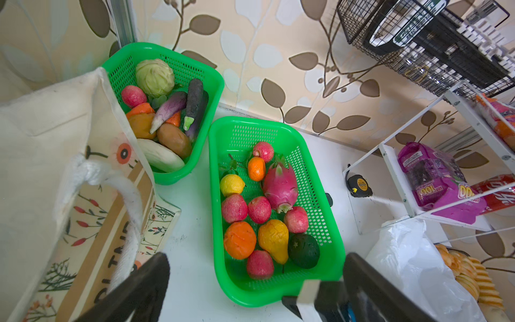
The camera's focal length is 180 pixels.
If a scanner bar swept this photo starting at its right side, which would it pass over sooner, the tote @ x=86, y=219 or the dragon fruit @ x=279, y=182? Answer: the dragon fruit
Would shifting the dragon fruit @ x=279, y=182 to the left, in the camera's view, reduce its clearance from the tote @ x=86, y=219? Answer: yes
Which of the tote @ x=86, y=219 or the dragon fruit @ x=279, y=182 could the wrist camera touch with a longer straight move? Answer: the dragon fruit
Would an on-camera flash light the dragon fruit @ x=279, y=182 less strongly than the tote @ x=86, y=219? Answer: yes
